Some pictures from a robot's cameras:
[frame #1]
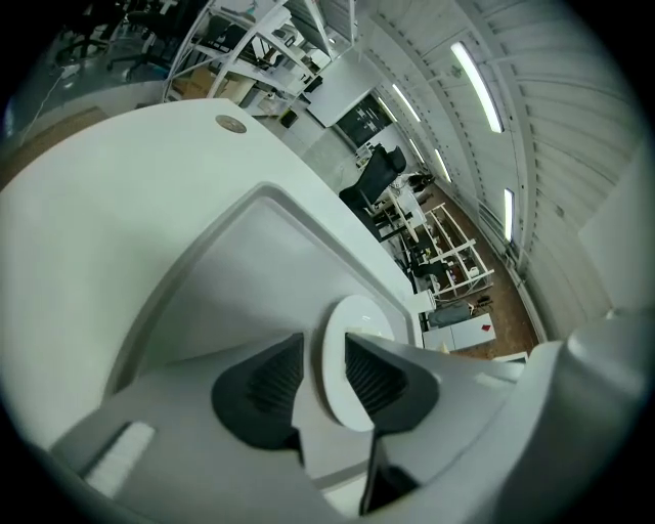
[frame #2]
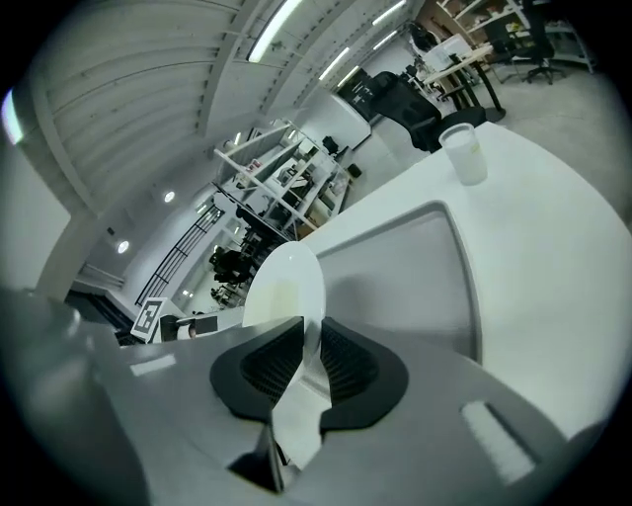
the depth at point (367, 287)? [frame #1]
About 18.2 cm
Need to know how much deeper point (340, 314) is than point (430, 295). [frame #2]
About 6.6 cm
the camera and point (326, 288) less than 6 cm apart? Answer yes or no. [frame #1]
No
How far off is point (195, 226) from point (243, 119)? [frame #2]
About 496.4 cm
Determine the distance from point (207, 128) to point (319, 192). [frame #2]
About 172.6 cm
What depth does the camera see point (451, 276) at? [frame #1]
About 243.3 cm
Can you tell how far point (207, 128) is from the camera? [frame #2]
About 135.2 cm
